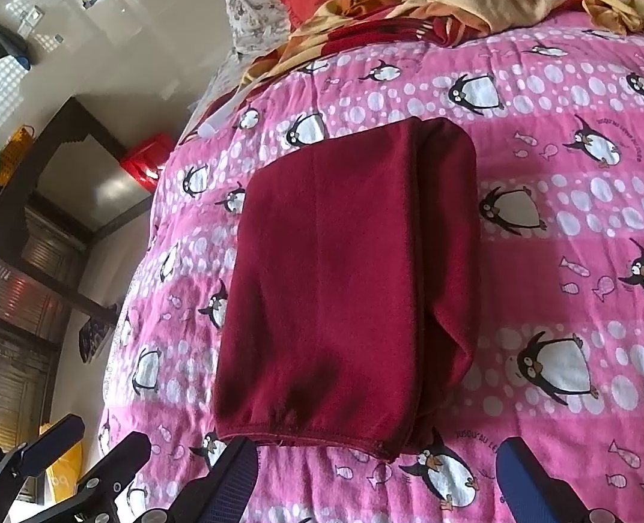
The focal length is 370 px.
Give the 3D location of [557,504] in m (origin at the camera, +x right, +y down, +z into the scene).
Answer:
(0.056, 0.056, 0.061)

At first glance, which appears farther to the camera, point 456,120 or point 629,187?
point 456,120

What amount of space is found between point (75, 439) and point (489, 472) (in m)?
0.27

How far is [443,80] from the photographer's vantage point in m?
0.35

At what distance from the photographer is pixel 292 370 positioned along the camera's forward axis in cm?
25.6

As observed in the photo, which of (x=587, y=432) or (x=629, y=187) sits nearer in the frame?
(x=587, y=432)

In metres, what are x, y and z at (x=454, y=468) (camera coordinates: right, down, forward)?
(0.085, 0.132, 0.201)

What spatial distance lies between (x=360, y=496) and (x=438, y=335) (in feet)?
0.41

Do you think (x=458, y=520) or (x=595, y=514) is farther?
(x=458, y=520)

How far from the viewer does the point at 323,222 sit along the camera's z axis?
0.956ft

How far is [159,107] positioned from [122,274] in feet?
2.68

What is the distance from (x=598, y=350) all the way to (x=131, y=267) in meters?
1.85

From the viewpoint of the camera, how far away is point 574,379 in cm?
19.1

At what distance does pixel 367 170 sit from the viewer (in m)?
0.29

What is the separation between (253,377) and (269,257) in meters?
0.10

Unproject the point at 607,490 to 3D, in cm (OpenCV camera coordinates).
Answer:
(17.0, 12.8, 13.9)

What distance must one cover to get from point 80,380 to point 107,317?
424mm

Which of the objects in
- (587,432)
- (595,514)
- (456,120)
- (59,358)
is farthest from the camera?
(59,358)

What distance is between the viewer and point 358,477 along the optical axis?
8.86 inches

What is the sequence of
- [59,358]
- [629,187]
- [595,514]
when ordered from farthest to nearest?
[59,358] > [629,187] > [595,514]

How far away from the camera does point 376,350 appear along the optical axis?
0.753 feet

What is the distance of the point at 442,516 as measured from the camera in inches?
7.29

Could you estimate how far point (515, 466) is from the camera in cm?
8.5
